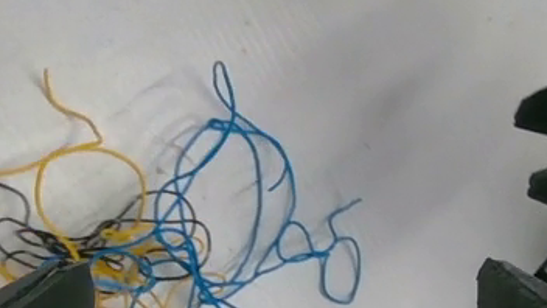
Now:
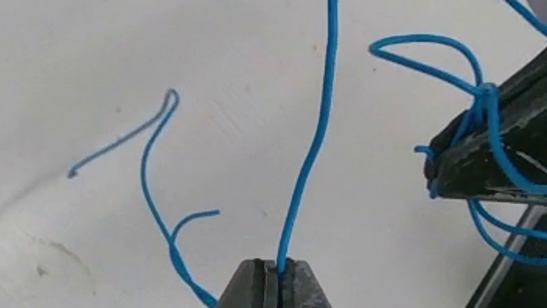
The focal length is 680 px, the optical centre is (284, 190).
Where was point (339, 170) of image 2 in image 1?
[442, 114]
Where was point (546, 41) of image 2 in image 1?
out of view
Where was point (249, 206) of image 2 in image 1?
[355, 137]
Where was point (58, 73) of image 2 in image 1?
out of view
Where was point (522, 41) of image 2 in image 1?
out of view
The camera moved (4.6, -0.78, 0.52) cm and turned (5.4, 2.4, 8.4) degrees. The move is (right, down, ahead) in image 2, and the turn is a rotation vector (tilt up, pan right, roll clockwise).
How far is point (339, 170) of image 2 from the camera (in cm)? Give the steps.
Same point in image 1: (442, 114)
Lens distortion: small
Corrected for the turn = (442, 114) rotated by (-5.4, -2.4, -8.4) degrees = (403, 159)
Disparity in x = 403 - 339 = 64 px
Pixels from centre = 403 - 284 = 119 px
Depth = (focal length * move right - pixels from centre * move ahead) / disparity = (680 * 4.6 - 119 * 0.52) / 64 = (3128 - 61.88) / 64 = 3066.12 / 64 = 47.9 cm
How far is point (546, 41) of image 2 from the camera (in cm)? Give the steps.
Same point in image 1: out of view, so can't triangulate
Depth by eye ≈ 64.6 cm
